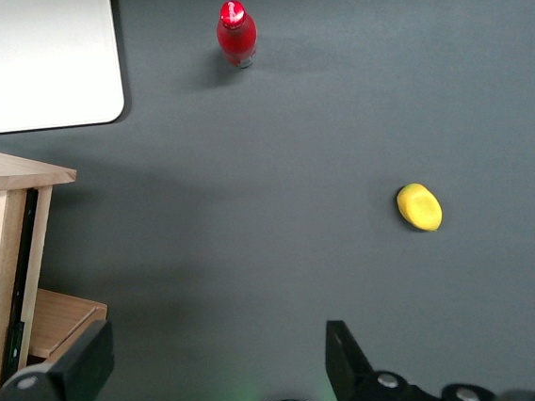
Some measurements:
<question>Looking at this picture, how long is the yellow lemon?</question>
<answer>about 3.3 inches</answer>
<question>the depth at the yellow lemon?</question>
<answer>about 23.0 inches</answer>
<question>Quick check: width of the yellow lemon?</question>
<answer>about 2.1 inches</answer>
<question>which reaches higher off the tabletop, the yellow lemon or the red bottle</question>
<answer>the red bottle</answer>
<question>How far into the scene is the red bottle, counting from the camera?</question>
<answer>about 17.2 inches</answer>
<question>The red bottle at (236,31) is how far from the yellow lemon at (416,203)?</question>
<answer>about 15.3 inches</answer>
